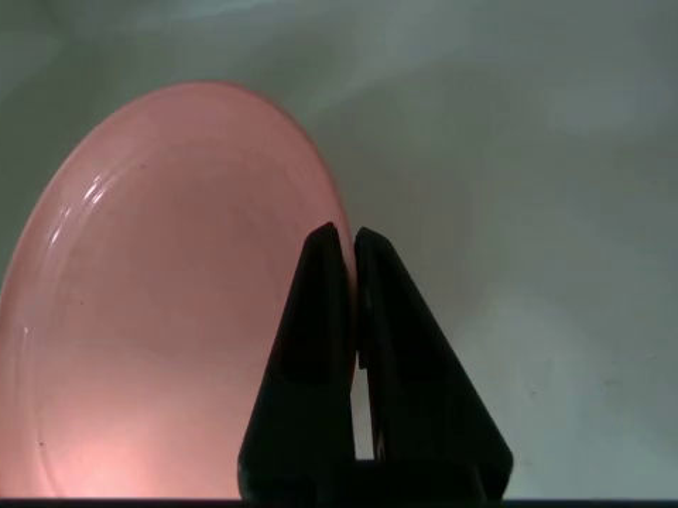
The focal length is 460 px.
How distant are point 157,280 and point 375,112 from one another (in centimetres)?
15.6

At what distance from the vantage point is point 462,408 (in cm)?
7.7

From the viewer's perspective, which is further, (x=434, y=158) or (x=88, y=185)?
(x=434, y=158)

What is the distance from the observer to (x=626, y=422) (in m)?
0.14

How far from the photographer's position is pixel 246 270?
0.493 ft

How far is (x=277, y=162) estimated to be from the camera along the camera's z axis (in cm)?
14.2

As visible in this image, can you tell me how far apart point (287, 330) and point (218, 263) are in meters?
0.07

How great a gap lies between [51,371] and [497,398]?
17.0 centimetres

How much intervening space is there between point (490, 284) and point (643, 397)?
60mm

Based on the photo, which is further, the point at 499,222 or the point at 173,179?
the point at 499,222

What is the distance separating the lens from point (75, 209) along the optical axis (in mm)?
177

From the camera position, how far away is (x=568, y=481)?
14.0cm

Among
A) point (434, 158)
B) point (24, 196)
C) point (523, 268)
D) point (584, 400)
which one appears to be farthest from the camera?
point (24, 196)

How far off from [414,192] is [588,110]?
0.299ft

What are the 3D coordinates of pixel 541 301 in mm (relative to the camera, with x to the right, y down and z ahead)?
(74, 17, 173)

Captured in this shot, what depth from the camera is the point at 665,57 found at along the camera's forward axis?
21.8 cm

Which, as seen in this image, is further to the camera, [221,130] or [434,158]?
[434,158]

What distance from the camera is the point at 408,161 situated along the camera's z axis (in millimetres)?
237

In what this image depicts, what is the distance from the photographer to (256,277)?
14.8 cm

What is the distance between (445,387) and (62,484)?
16.0cm

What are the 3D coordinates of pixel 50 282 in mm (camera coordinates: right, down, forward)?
(-118, 12, 180)

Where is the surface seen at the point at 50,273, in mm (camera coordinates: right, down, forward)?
(-118, 8, 180)

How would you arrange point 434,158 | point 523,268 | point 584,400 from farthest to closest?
point 434,158
point 523,268
point 584,400
